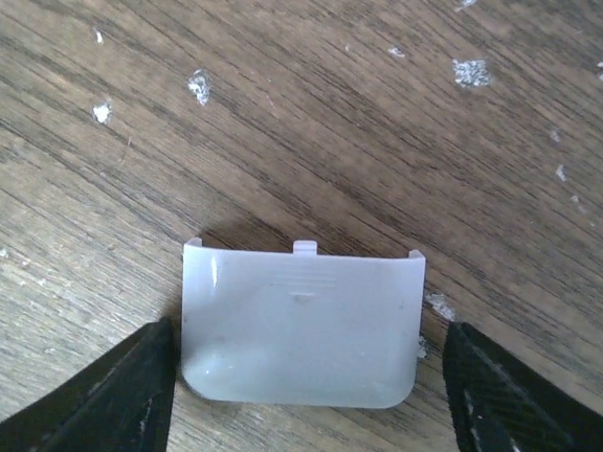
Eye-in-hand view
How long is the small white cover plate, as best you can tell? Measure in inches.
I make the small white cover plate about 2.1 inches.
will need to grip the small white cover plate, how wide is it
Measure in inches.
Something like 1.5 inches.
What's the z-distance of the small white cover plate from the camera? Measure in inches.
I'd say 3.5 inches.
